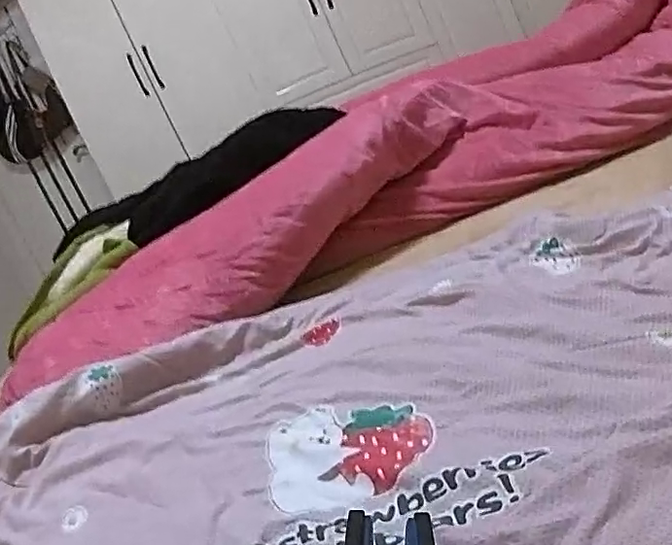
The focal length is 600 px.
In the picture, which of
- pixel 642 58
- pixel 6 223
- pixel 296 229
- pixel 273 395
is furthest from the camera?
pixel 6 223

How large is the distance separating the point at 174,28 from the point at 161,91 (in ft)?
0.952

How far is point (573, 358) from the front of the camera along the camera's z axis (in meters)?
0.446

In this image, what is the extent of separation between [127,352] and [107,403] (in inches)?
4.10

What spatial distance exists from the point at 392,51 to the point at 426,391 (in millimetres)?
2293

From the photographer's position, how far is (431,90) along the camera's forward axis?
3.228 ft

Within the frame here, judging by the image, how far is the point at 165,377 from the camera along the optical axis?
2.384ft

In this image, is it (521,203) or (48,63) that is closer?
(521,203)

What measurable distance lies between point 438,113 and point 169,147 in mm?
1883

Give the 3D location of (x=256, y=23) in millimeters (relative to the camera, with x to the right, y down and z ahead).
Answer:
(-358, -1096, 2439)

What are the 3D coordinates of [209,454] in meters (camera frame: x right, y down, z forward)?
(-0.126, 0.173, 0.554)

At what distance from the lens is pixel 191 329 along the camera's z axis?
789 millimetres

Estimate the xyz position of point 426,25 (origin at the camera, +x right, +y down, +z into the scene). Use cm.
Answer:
(37.3, -111.2, 248.0)

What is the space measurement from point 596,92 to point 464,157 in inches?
11.01

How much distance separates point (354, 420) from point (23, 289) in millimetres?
3300

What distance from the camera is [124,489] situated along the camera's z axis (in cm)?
55.2

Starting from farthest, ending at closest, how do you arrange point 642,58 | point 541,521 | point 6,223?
point 6,223 > point 642,58 > point 541,521

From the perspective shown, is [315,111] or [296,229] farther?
[315,111]

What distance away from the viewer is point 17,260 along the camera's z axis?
127.54 inches

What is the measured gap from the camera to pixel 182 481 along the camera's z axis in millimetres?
532

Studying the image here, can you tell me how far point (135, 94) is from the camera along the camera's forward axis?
249.4 centimetres

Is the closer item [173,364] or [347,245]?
[173,364]

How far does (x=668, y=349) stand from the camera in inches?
15.75
